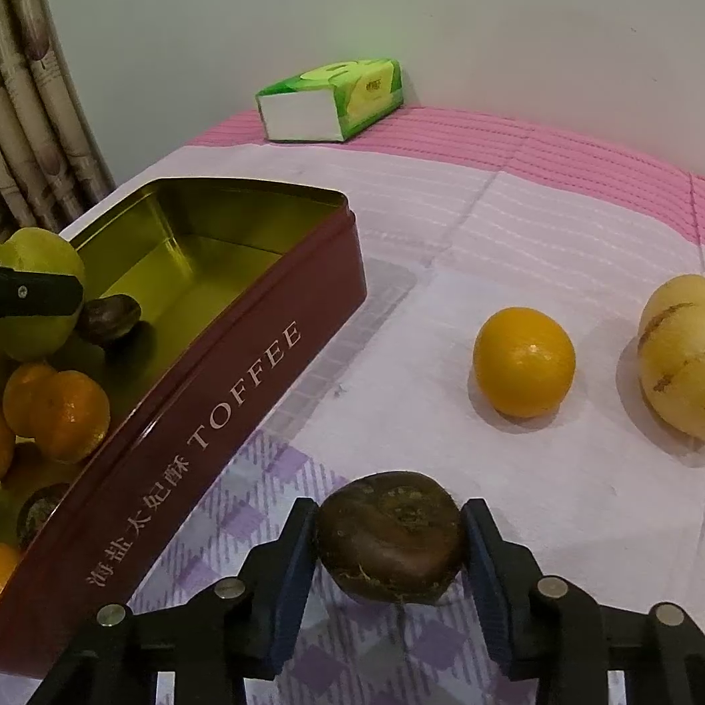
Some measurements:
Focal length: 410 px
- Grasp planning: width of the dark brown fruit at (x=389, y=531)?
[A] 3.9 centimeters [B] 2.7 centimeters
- [A]
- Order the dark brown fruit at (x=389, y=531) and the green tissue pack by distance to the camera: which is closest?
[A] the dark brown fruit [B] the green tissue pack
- [A]
